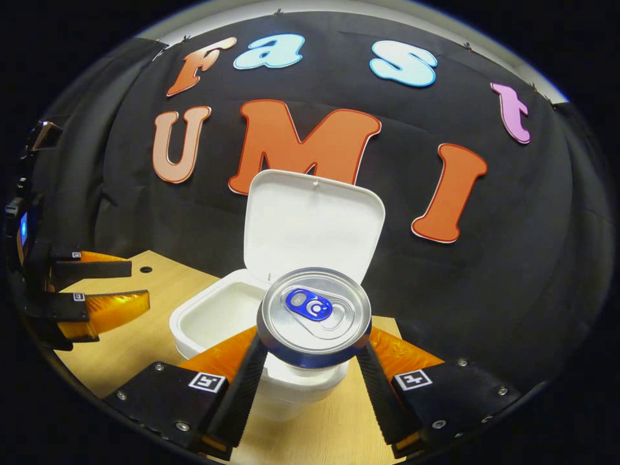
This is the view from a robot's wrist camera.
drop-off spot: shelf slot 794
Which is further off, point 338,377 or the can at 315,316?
Point 338,377
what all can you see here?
there's a drink can held in a gripper, a white container with its lid open, a light table, another gripper with orange fingers at the left, and colorful letters on a black backdrop.
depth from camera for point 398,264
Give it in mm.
534 millimeters
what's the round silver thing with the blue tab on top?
a drink can
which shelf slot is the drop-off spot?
the drop-off spot is shelf slot 794.
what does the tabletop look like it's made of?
wood or a wood-look material
